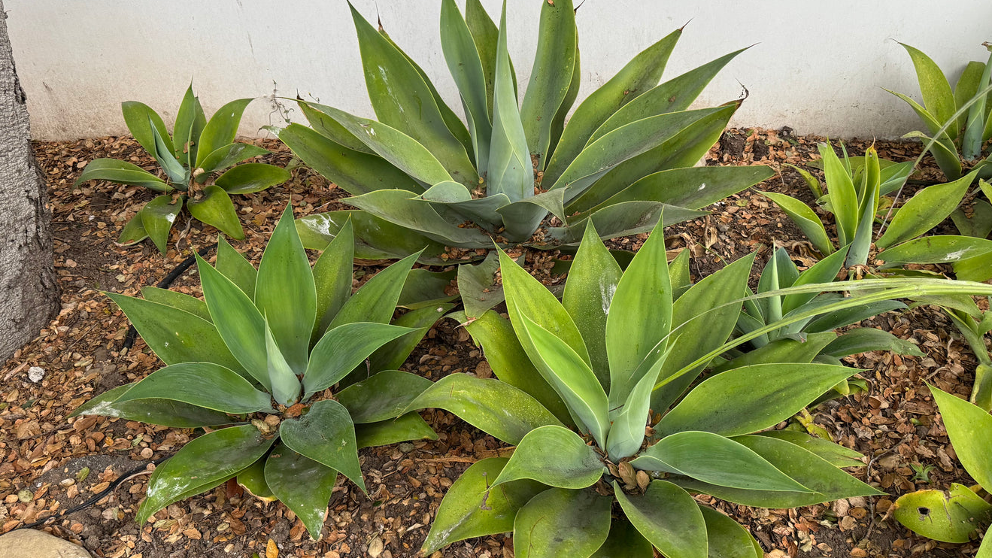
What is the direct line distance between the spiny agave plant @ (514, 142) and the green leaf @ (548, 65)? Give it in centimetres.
It's about 26.0 cm.

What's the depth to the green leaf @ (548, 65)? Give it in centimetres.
It's 161.9 cm away.

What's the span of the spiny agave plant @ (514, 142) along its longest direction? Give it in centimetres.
About 92.1 cm.

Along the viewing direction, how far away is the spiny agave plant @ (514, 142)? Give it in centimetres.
144.9 cm from the camera.

